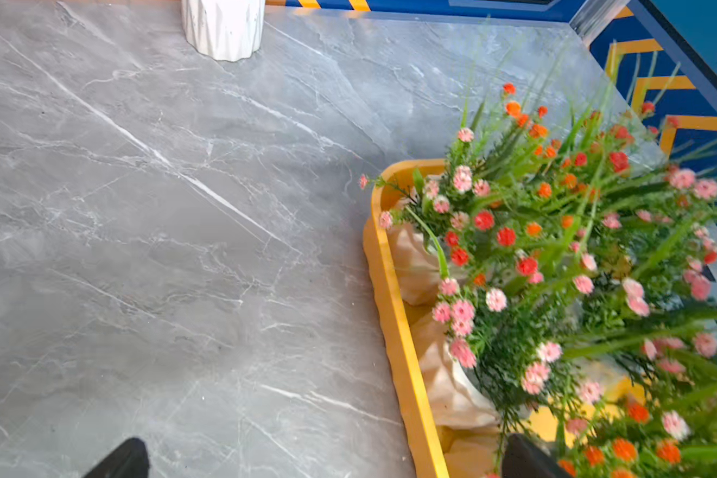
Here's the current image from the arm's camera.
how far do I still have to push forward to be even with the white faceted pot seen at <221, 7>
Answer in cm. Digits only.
36.9
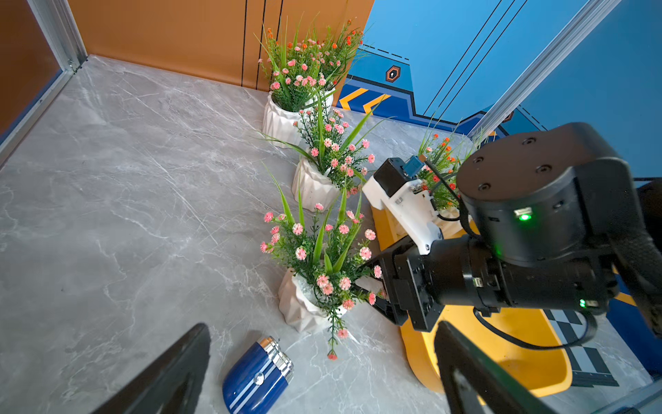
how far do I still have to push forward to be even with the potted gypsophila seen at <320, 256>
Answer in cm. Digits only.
15.0
